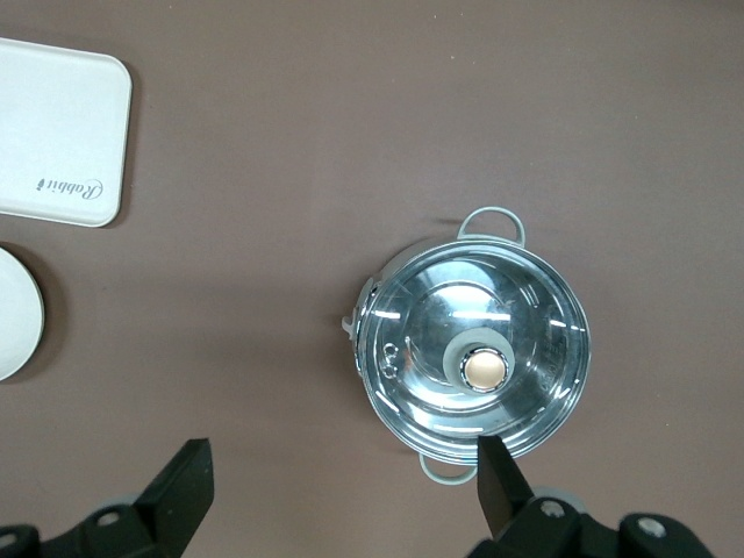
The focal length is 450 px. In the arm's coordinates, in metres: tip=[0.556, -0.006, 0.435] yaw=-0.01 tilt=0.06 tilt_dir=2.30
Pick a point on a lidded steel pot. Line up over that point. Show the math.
Lidded steel pot: pixel (471, 348)
Going straight down, the gripper lands at: (373, 314)
Error right in the picture ≈ 0.093 m
Error up in the picture ≈ -0.026 m
Picture right, in the arm's axes = (cos(yaw), sin(yaw)) = (cos(-0.01), sin(-0.01)) = (1.000, -0.010)
Picture up, in the arm's axes = (-sin(yaw), cos(yaw)) = (0.010, 1.000)
Move = error right × picture right + error up × picture up = 0.093 × (1.000, -0.010) + (-0.026) × (0.010, 1.000) = (0.093, -0.027) m
Target = tip + move = (0.556, -0.006) + (0.093, -0.027) = (0.649, -0.033) m
Length of the move = √(0.093² + (-0.027)²) = 0.097 m
Already lined up (within 0.02 m)? 0.097 ≥ 0.02, so no
